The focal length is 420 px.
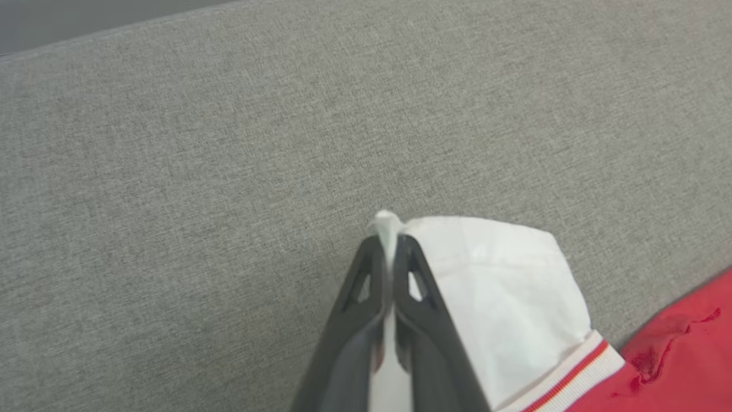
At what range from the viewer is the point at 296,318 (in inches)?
6.35

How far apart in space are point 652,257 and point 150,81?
0.254 m

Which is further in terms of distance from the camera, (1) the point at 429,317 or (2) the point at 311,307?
(2) the point at 311,307

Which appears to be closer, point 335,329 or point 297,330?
point 335,329

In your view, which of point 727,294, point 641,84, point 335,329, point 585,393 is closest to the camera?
point 335,329

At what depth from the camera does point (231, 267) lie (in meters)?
0.162

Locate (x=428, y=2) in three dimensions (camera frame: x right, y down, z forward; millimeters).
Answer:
(35, -112, 228)

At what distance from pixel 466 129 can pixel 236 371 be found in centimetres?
14.8

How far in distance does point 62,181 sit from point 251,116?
0.256 ft

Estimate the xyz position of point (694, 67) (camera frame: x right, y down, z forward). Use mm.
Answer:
(206, -87, 250)

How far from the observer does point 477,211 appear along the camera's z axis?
19.0 cm

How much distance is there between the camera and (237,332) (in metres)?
0.156

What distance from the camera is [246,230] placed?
6.61 inches

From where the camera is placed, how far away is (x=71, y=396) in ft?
0.461

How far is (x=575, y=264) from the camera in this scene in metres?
0.192

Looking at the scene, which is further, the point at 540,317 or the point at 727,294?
the point at 727,294

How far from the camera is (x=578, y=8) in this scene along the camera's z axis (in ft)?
0.818

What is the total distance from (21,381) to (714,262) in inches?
12.49

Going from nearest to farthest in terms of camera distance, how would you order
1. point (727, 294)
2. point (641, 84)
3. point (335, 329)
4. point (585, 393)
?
point (335, 329), point (585, 393), point (727, 294), point (641, 84)

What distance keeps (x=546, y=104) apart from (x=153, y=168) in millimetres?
193

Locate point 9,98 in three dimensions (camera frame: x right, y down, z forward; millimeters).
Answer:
(-148, -45, 170)

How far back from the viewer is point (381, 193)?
0.600ft

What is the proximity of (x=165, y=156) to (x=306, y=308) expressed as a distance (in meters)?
0.086
